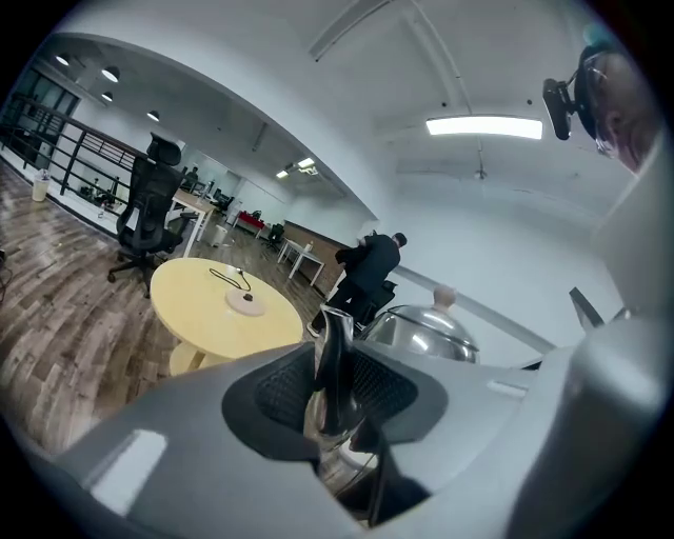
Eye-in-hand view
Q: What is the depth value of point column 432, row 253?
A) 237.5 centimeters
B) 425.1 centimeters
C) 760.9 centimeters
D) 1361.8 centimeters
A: A) 237.5 centimeters
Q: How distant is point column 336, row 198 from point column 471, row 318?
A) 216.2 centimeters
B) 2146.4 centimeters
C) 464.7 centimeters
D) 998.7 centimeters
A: C) 464.7 centimeters
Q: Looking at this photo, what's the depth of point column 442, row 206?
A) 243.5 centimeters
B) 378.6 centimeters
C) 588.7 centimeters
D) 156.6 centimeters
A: A) 243.5 centimeters
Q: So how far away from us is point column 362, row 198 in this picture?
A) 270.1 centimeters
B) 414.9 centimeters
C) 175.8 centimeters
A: A) 270.1 centimeters
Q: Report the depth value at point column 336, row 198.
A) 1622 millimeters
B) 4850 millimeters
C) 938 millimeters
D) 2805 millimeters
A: B) 4850 millimeters
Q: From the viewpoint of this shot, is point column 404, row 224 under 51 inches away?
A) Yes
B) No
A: B) No
